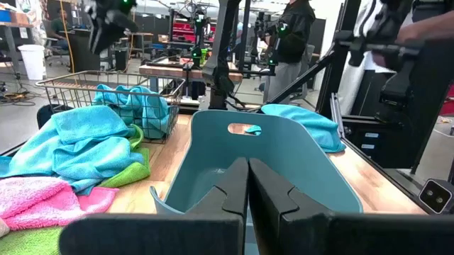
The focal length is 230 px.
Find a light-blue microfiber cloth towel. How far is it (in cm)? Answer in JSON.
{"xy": [320, 127], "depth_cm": 61.5}
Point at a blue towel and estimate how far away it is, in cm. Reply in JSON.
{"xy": [142, 110], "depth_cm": 52.4}
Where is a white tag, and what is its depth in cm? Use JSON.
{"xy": [23, 29], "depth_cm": 449.7}
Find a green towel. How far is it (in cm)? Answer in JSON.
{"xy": [32, 241], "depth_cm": 23.0}
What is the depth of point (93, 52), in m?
0.50
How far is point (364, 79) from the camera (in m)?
3.17
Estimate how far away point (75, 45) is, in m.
4.89
